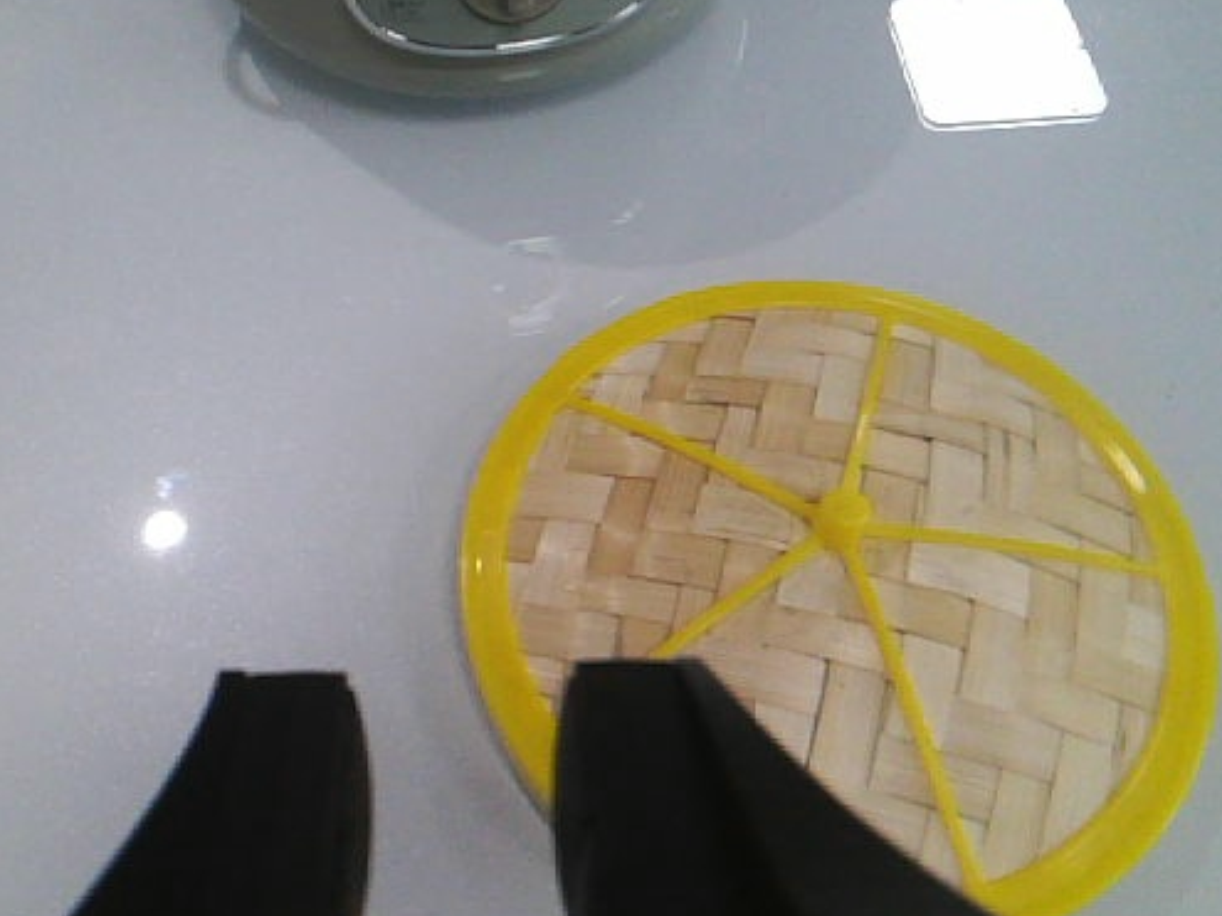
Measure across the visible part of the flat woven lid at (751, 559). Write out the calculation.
Physical span ≈ 22.2 cm
Edges: (469, 489), (1219, 676)
Apparent span = √((1219 - 469)² + (676 - 489)²) = 773 px
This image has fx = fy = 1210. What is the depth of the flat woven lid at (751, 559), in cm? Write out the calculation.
Distance = focal length · physical span / apparent span = 1210 · 22.2 / 773 = 34.8 cm
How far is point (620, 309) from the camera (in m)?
0.455
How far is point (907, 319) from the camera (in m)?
0.415
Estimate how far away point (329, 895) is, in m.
0.078
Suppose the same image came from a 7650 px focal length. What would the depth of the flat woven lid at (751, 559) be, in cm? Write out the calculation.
Distance = focal length · physical span / apparent span = 7650 · 22.2 / 773 = 219.7 cm
